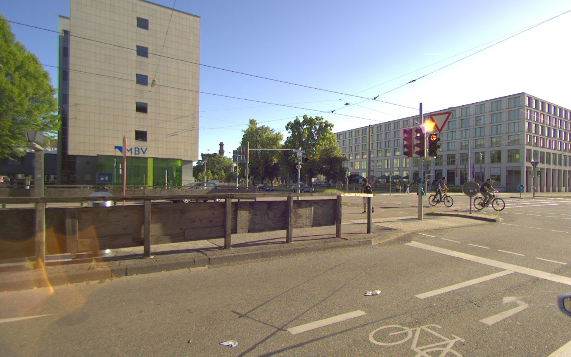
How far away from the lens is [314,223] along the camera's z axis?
23.0 feet

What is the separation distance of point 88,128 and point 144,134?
7.53 m

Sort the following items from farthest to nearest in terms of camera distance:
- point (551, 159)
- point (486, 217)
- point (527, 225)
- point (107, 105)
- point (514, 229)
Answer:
1. point (551, 159)
2. point (107, 105)
3. point (486, 217)
4. point (527, 225)
5. point (514, 229)

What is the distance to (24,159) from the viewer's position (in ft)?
182

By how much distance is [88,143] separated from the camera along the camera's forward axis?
108 feet

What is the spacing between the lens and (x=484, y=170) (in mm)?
76403

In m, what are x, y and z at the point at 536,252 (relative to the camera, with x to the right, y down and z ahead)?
(5.46, 1.51, 6.42)

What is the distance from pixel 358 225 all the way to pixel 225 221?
5.03m

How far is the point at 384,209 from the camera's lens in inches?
605

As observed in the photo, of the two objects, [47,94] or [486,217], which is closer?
[486,217]

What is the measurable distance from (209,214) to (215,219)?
0.14 meters

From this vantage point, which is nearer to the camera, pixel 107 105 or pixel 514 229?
pixel 514 229

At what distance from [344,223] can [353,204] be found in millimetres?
9028

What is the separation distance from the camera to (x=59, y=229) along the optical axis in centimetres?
446

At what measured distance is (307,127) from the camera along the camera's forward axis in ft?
215

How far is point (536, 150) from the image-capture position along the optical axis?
73.6 m

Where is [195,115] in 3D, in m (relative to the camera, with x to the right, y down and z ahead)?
(-12.27, -8.38, 38.97)

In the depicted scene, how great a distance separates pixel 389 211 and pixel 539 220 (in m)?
5.64

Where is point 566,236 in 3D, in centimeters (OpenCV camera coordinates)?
(788, 152, 826)

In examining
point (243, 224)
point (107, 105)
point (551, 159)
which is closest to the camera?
point (243, 224)

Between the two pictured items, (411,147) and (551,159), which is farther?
(551,159)

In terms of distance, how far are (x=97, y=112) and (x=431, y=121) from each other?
35.6m

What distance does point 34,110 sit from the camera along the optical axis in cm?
2548
